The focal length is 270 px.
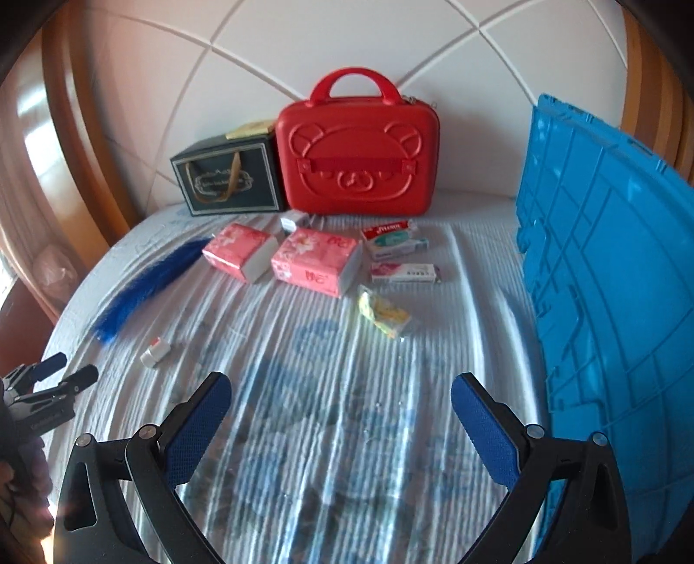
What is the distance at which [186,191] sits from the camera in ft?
1.784

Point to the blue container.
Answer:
[608, 270]

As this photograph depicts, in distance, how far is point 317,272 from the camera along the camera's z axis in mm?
365

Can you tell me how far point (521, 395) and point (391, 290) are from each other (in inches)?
9.50

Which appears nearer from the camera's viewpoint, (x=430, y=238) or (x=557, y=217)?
(x=557, y=217)

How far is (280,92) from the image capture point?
0.461 meters

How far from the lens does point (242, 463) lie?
24.4 cm

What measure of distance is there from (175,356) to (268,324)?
15.7 centimetres

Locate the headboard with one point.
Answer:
(347, 40)

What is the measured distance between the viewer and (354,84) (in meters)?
0.415

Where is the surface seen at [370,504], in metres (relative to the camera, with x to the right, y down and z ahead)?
(0.029, 0.212, 0.210)

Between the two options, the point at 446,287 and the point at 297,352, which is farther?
the point at 446,287

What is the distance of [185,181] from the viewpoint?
523 millimetres

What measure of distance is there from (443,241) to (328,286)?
9.48 inches

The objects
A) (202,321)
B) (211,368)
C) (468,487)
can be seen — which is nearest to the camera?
(468,487)

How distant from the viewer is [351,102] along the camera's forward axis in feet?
1.199

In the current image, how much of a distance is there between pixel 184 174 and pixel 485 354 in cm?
69.7

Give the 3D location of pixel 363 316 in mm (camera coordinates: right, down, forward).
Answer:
(31, 27, 367)

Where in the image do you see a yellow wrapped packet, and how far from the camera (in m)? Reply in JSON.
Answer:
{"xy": [383, 313], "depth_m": 0.344}

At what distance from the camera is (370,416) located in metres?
0.276
